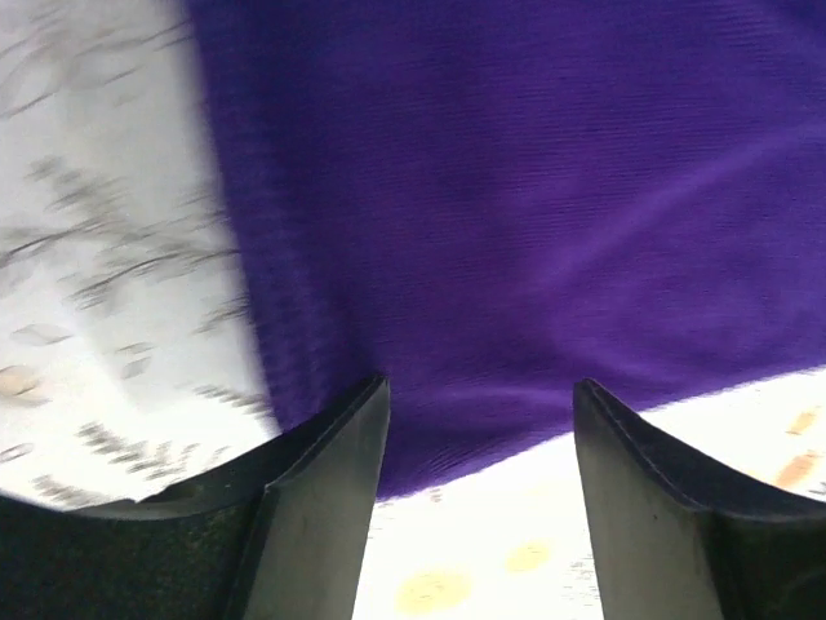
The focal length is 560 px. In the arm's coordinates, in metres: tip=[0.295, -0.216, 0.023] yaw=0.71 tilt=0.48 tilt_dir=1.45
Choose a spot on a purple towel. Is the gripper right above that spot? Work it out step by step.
Purple towel: at (674, 199)
Going straight down, the gripper lands at: (455, 347)
Error right in the image ≈ 0.070 m
Error up in the image ≈ 0.037 m
Image right, in the arm's axes = (cos(yaw), sin(yaw)) = (cos(0.71), sin(0.71)) = (0.758, 0.652)
Image up, in the arm's axes = (-sin(yaw), cos(yaw)) = (-0.652, 0.758)
Move = error right × image right + error up × image up = 0.070 × (0.758, 0.652) + 0.037 × (-0.652, 0.758) = (0.029, 0.074) m
Goal = tip + move = (0.295, -0.216) + (0.029, 0.074) = (0.324, -0.142) m
Length of the move = √(0.029² + 0.074²) = 0.079 m
Lined up (within 0.02 m)? 0.079 ≥ 0.02, so no
